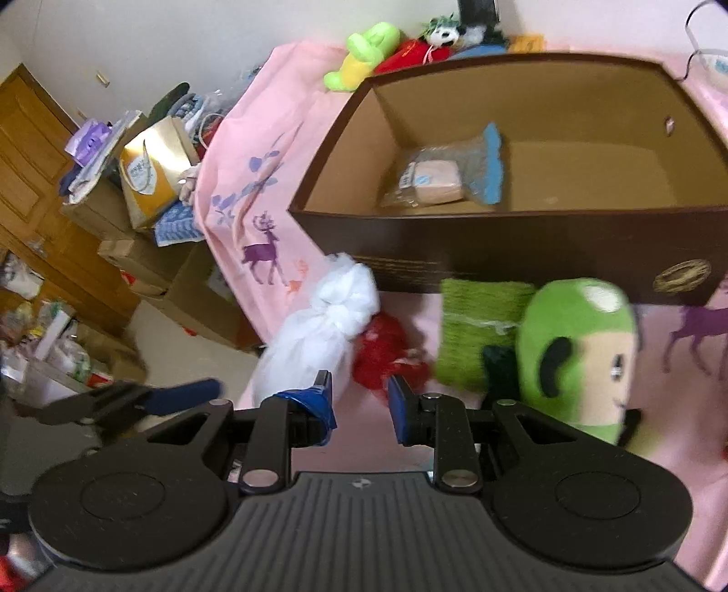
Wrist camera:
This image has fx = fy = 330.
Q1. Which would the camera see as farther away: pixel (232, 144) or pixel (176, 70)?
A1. That would be pixel (176, 70).

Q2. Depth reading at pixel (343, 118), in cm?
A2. The depth is 28.1 centimeters.

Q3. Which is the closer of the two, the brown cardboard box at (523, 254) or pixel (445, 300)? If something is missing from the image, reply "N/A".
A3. I'd say the brown cardboard box at (523, 254).

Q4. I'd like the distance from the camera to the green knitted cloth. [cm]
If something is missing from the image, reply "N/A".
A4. Maybe 20.0 centimeters.

